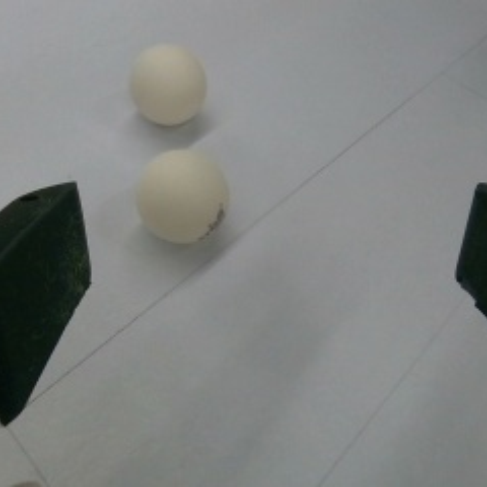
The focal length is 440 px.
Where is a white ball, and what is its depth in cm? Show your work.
Pixel: (183, 195)
Edge pixels: (136, 196), (228, 196)
Apparent size = 228 - 136 = 92 px
Actual size ≈ 3.8 cm
Depth = focal length · actual size / apparent size = 440 · 3.8 / 92 = 18.2 cm
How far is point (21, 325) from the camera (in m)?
0.072
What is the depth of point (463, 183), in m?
0.235
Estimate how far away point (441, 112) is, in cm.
26.5
